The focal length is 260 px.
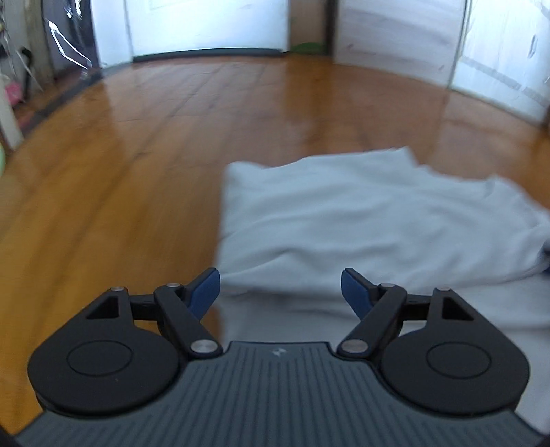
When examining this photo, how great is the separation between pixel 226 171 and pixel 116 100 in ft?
1.694

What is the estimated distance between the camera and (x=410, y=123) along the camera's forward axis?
450 mm

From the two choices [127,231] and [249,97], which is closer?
[127,231]

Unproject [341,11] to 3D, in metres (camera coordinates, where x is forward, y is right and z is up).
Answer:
(0.597, 0.193, 0.657)

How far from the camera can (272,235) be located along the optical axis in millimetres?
245

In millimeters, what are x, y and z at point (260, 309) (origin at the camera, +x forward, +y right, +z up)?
(195, -16, -74)

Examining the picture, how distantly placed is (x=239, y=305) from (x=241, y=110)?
371mm

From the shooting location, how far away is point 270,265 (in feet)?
0.728

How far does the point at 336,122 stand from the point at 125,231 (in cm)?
36.8

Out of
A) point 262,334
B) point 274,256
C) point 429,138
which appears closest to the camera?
point 262,334

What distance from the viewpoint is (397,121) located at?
44.8 cm

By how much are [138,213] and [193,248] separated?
0.095 meters

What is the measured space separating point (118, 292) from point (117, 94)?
77.3cm

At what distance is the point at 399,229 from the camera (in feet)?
0.785

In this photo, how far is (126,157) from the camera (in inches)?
13.54

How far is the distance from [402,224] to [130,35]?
126.7cm

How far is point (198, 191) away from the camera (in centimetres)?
29.0

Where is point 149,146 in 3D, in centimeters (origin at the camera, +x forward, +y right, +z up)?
(36.4, -21.2, 11.5)

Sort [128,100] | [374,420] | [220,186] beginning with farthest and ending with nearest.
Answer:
1. [128,100]
2. [220,186]
3. [374,420]

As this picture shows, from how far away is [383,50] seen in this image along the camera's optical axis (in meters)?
0.668

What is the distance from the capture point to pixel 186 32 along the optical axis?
2.486 feet

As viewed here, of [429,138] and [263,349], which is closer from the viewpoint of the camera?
[263,349]

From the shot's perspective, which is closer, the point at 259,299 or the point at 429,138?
the point at 259,299
